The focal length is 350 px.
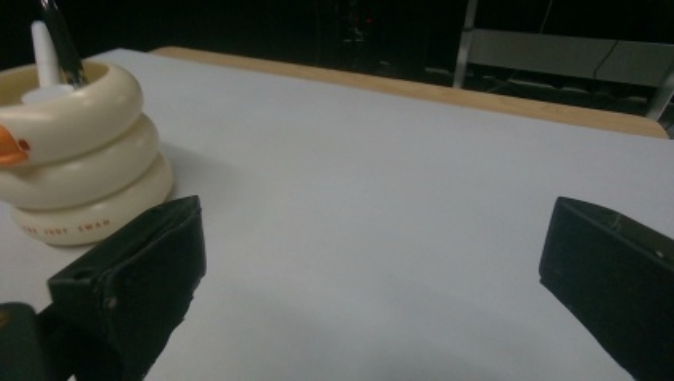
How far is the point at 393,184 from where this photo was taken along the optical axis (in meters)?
0.28

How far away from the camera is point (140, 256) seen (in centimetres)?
6.2

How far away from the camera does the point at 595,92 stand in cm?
170.5

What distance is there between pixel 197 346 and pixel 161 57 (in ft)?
1.76

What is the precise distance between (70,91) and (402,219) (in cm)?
21.9

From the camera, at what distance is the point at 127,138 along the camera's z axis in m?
0.22

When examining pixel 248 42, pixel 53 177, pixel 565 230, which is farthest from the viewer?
pixel 248 42

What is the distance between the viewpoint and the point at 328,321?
185 millimetres

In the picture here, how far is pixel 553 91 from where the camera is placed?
1.77 m

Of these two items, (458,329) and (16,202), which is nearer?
(458,329)

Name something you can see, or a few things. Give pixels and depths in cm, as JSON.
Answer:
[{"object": "holder", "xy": [75, 150], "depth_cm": 19.7}]

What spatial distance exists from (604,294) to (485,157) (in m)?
0.25

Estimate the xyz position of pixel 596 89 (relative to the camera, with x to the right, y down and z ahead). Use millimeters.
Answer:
(1288, -498, 1694)

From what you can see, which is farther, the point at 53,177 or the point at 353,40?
the point at 353,40

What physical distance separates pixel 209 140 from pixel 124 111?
130 millimetres

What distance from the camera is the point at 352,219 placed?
0.25 meters

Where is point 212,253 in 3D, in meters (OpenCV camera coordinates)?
(-0.081, 0.041, 0.226)

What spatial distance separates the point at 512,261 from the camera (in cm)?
21.1
